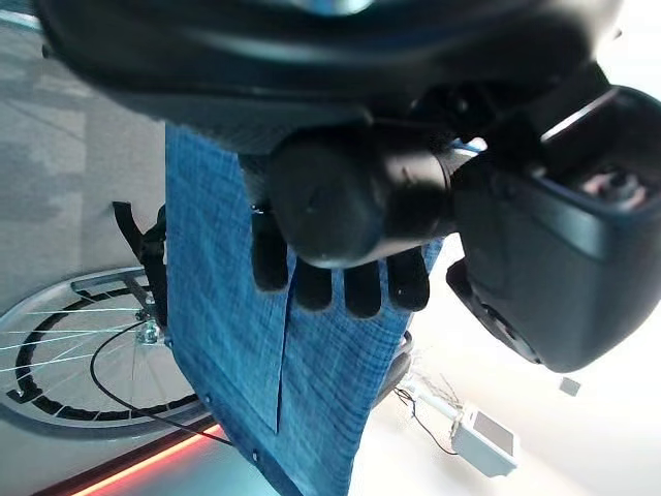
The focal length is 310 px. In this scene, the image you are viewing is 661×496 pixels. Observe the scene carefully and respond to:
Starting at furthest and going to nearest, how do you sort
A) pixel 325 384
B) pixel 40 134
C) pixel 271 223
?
pixel 40 134 > pixel 325 384 > pixel 271 223

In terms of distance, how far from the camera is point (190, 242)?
0.402 m

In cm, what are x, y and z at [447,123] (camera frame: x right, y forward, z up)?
(2.2, 6.9, 2.9)

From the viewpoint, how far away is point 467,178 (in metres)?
0.072

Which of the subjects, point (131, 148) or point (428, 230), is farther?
point (131, 148)

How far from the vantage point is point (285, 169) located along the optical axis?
0.068 metres

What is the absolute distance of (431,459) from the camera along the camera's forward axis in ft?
4.495

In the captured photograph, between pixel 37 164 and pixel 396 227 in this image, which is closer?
pixel 396 227

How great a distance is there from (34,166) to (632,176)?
832mm

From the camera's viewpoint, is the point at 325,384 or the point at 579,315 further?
the point at 325,384

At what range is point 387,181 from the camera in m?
0.063

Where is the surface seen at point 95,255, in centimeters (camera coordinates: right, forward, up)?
(-56.5, 69.7, -0.4)

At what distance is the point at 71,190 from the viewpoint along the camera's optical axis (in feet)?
2.072

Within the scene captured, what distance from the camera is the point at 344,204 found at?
63 mm

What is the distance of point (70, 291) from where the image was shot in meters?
0.676

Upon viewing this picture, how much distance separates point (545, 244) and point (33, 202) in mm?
837

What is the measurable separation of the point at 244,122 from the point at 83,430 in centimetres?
109.8

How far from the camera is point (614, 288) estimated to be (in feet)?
0.190

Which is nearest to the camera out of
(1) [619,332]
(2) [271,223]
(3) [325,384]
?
(1) [619,332]

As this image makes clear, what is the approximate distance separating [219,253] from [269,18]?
1.136 ft

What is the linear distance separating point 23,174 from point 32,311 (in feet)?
0.920

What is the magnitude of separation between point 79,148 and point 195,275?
459 mm

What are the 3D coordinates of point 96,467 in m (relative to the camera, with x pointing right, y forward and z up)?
(-0.707, 0.858, -0.605)
